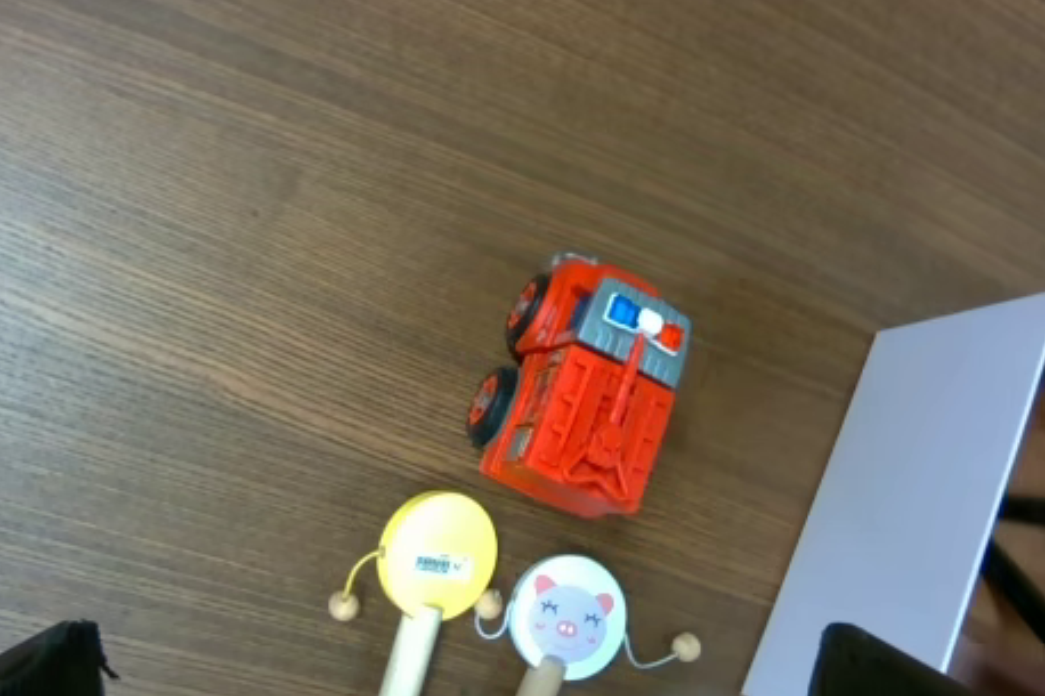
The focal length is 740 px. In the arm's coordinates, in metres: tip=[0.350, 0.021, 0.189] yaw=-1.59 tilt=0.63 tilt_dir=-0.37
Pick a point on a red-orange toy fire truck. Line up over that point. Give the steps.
Red-orange toy fire truck: at (569, 416)
Going straight down, the gripper lands at: (330, 550)
Gap right in the picture: about 0.071 m
Gap up in the picture: about 0.048 m
Picture right, in the arm's axes = (cos(yaw), sin(yaw)) = (cos(-1.59), sin(-1.59)) = (-0.019, -1.000)
Picture up, in the arm's axes = (-sin(yaw), cos(yaw)) = (1.000, -0.019)
Move = gap right * picture right + gap up * picture up = 0.071 * (-0.019, -1.000) + 0.048 * (1.000, -0.019) = (0.047, -0.072) m
New position = tip + move = (0.350, 0.021) + (0.047, -0.072) = (0.397, -0.051) m
Length of the move = sqrt(0.047^2 + (-0.072)^2) = 0.086 m
Lined up to begin with (within 0.02 m)? 0.086 >= 0.02, so no
